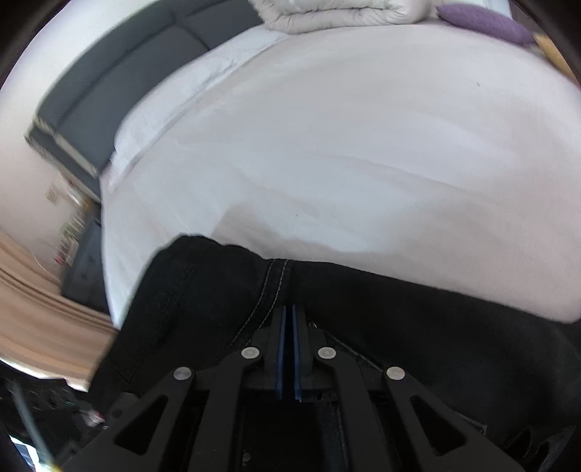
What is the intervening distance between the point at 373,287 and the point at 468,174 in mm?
128

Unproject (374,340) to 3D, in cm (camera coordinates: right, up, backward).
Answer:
(4.4, -4.8, -10.8)

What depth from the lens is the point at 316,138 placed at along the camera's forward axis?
224mm

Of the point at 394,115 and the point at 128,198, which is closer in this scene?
the point at 394,115

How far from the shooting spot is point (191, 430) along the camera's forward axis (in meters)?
0.05

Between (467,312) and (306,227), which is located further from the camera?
(306,227)

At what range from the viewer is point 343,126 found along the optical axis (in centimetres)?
21.8

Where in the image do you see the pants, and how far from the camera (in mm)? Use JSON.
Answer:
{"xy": [363, 297], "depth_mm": 120}

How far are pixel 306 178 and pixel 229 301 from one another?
5.06 inches

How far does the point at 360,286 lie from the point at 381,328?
0.091 feet

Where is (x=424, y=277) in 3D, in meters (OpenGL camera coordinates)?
(0.081, -0.016, -0.119)

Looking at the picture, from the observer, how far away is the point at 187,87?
2.098 feet

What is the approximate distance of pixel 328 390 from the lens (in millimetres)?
65

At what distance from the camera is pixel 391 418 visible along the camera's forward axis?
5.0cm

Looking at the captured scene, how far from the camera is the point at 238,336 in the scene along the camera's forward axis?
12.6 centimetres

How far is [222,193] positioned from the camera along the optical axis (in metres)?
0.25

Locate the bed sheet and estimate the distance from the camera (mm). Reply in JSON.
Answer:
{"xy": [363, 145], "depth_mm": 192}

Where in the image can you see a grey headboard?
(127,73)

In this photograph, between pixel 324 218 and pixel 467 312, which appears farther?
pixel 324 218

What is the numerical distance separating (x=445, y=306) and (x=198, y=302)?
15.3 centimetres
